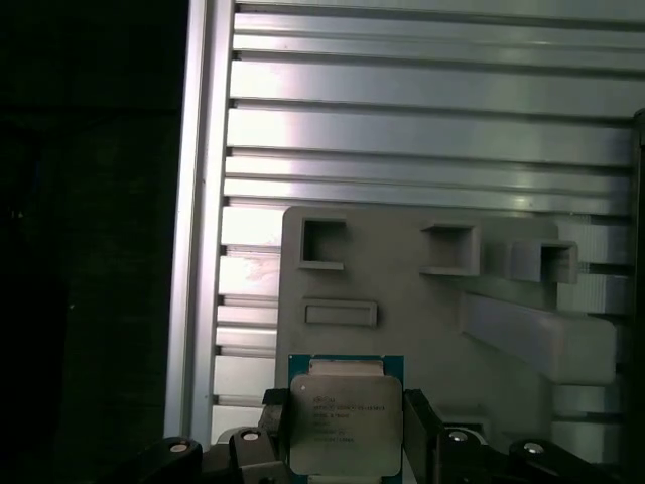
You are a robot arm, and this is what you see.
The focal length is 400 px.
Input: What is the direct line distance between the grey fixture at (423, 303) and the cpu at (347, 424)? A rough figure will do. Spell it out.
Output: seven inches
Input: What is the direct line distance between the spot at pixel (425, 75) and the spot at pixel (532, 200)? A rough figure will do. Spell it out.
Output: five inches
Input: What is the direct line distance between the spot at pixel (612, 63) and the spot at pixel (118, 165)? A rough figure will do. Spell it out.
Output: forty-six inches
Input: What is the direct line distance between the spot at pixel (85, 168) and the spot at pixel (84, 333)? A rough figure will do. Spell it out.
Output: nineteen inches
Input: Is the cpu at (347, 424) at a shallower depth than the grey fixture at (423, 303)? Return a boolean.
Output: true
